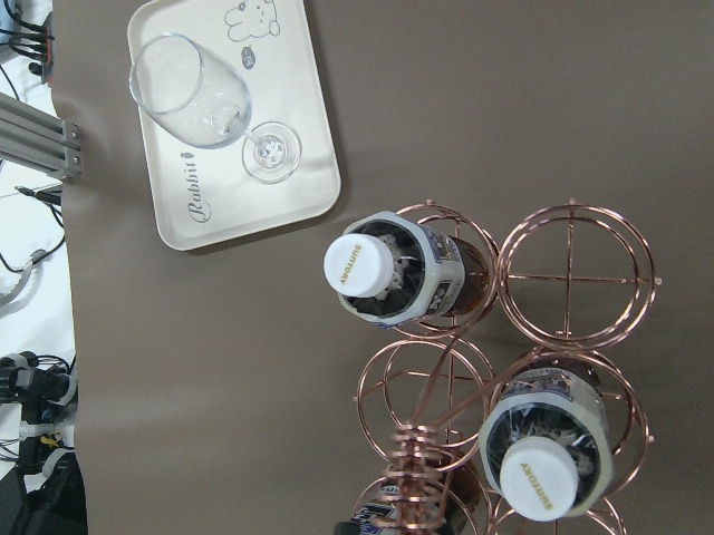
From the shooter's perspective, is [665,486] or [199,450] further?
[199,450]

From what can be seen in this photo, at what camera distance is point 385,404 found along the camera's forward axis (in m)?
0.519

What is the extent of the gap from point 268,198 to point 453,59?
23.6cm

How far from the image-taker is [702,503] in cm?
45.0

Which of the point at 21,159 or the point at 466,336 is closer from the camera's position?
the point at 466,336

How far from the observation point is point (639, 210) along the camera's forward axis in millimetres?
472

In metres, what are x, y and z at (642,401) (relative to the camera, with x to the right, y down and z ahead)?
(0.255, 0.118, 0.465)

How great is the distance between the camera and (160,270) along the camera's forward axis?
22.90 inches

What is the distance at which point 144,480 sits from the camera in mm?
575

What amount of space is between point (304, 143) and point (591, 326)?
1.104 feet

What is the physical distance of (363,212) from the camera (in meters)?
0.532

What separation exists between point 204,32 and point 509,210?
38.7cm

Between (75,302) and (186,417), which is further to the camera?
(75,302)

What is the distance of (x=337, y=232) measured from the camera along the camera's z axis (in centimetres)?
53.8

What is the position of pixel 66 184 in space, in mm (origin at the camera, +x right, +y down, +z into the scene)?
(-344, -102, 612)

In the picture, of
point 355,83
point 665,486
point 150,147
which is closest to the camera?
point 665,486

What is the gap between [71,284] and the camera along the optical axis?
60.6 cm

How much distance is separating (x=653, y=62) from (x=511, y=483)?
40.9cm

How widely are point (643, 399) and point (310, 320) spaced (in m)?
0.321

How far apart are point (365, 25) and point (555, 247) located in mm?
298

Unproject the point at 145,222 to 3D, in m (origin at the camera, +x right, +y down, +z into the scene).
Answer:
(-0.240, -0.055, 0.587)

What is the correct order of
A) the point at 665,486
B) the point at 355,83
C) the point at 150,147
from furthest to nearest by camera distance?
the point at 150,147 > the point at 355,83 > the point at 665,486

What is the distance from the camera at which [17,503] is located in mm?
786
